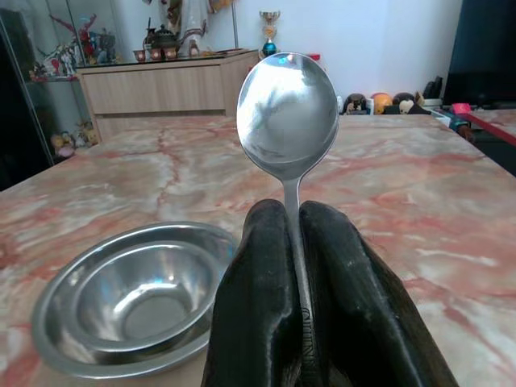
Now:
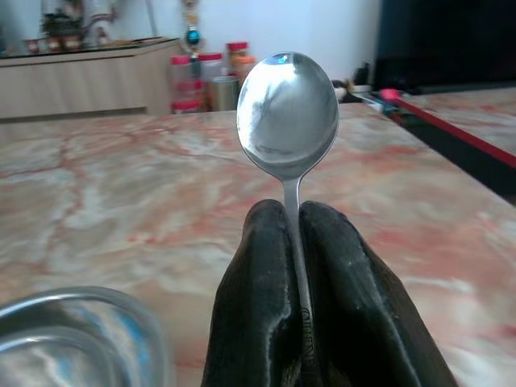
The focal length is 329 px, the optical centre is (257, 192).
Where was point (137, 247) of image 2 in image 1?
[222, 210]
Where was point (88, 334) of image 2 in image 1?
[198, 247]
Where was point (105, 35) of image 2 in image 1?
[196, 47]
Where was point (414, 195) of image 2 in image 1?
[460, 193]
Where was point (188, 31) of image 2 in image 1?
[266, 43]
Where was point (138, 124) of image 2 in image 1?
[218, 123]
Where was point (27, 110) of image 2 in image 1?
[129, 107]
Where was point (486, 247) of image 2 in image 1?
out of view
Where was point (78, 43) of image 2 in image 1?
[175, 53]
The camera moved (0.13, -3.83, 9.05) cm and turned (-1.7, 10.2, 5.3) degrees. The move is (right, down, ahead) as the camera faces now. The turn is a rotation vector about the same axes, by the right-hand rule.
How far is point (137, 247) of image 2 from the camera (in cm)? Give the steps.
Match in image 1: (222, 210)
Lens distortion: small
Without the rotation = (222, 210) rotated by (1.7, -10.2, -5.3) degrees = (163, 207)
Parallax in y = 207 - 247 = -40 px
Pixels from centre = 207 - 192 = 15 px
Depth = (focal length * move down - pixels from centre * move ahead) / parallax = (329 * (-3.83) - 15 * 9.05) / (-40) = (-1260.07 - 135.75) / (-40) = -1395.82 / (-40) = 34.9 cm
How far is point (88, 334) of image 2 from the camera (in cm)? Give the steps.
Match in image 1: (198, 247)
Lens distortion: small
Without the rotation = (198, 247) rotated by (1.7, -10.2, -5.3) degrees = (141, 248)
Parallax in y = 248 - 334 = -86 px
Pixels from centre = 248 - 192 = 56 px
Depth = (focal length * move down - pixels from centre * move ahead) / parallax = (329 * (-3.83) - 56 * 9.05) / (-86) = (-1260.07 - 506.8) / (-86) = -1766.87 / (-86) = 20.5 cm
